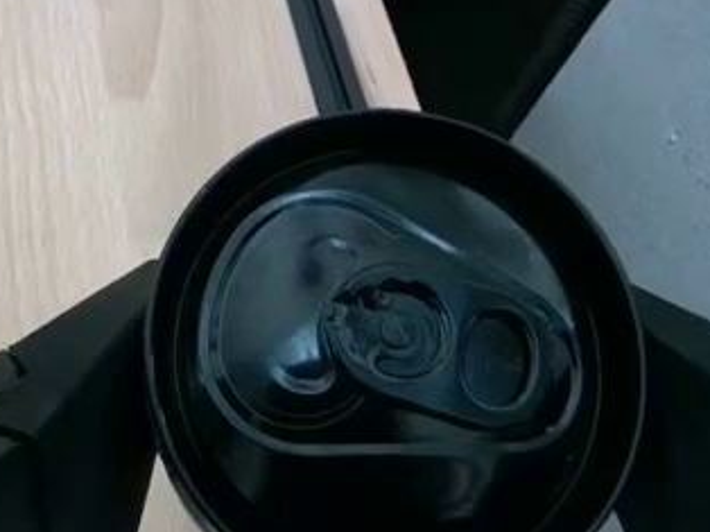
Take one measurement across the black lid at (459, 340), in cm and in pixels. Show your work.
Real size ≈ 5.5 cm
Edge pixels: (148, 340), (636, 340)
Size in pixels = 636 − 148 = 488 px
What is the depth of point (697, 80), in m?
1.32
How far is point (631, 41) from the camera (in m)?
1.34
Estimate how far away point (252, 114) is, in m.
0.26
